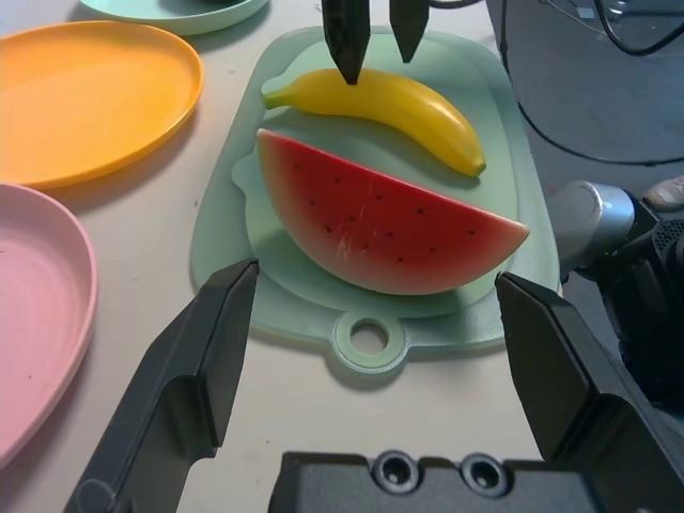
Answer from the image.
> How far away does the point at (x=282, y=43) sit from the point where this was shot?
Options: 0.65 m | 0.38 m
0.38 m
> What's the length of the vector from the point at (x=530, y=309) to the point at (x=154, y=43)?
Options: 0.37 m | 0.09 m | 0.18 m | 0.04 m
0.37 m
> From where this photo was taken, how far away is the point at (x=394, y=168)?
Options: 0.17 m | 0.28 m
0.28 m
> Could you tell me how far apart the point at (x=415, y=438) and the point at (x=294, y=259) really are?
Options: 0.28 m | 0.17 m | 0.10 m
0.10 m
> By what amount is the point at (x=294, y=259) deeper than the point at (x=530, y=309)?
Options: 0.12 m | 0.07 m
0.12 m
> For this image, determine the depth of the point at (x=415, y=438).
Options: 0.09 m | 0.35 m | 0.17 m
0.17 m
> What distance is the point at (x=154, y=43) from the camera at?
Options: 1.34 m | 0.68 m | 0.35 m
0.35 m
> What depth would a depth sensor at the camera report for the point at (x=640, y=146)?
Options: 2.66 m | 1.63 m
1.63 m
